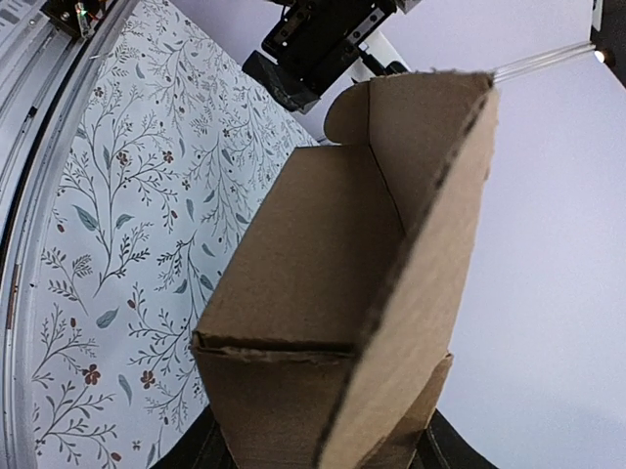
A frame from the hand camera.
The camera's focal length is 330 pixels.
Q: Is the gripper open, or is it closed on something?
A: Closed around the cardboard
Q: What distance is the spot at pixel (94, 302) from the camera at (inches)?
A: 10 inches
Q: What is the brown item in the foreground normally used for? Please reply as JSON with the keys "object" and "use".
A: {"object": "cardboard box", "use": "packing, storing or shipping goods"}
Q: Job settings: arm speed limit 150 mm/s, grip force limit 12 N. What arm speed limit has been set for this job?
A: The arm speed limit is 150 mm/s.
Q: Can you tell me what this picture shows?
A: A partly folded brown cardboard box is held up close to the camera in front of a white surface with a floral pattern, with black mechanical equipment and metal rails nearby.
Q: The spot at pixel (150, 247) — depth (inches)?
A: 13 inches
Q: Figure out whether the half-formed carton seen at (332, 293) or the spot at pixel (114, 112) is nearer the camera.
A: The half-formed carton seen at (332, 293)
